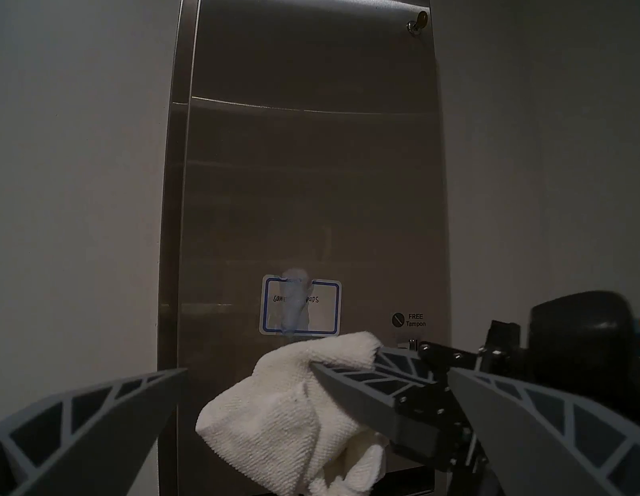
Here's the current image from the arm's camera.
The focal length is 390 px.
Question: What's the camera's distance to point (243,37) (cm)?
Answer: 41 cm.

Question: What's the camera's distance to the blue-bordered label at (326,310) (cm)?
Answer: 41 cm.

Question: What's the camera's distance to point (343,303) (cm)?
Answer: 41 cm.

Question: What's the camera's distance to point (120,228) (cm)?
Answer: 40 cm.

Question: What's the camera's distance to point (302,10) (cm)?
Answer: 44 cm.

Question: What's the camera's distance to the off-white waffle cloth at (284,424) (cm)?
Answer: 21 cm.

